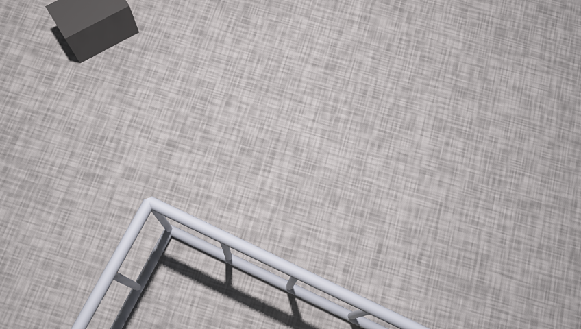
the block at <92, 24> depth estimate: 45 cm.
straight-line distance the surface at <455, 267> to the block at <92, 24>: 33 cm.
the surface at <140, 284> camera range: 42 cm.
shallower of the surface at <359, 314> and the surface at <455, 267>: The surface at <359, 314>.
distant one of the surface at <405, 114>, the surface at <329, 292>: The surface at <405, 114>.
the surface at <173, 232> distance from lens: 43 cm.
distance between the surface at <405, 114> and the surface at <140, 284>: 25 cm.
